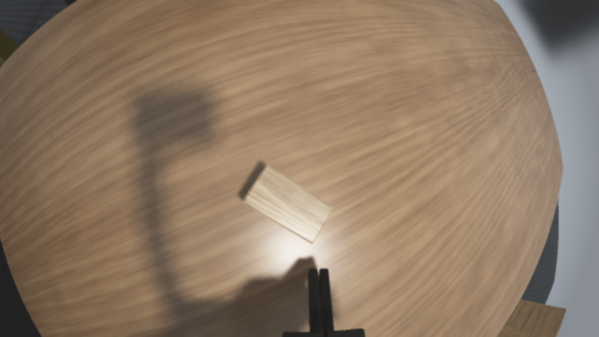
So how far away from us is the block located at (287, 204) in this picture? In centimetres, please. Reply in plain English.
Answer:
The estimated depth of the block located at (287, 204) from the camera is 10.4 cm.
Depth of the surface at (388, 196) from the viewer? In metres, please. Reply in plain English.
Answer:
The distance from the camera to the surface at (388, 196) is 0.132 m.
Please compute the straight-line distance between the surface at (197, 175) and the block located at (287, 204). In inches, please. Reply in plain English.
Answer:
A straight line from the surface at (197, 175) to the block located at (287, 204) would be 1.9 in long.
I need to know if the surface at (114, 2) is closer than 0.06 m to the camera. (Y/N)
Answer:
N
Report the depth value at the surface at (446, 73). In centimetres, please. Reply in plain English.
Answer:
The distance between the lens and the surface at (446, 73) is 16.9 cm.
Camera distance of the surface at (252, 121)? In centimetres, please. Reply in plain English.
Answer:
In this image, the depth of the surface at (252, 121) is roughly 11.6 cm.
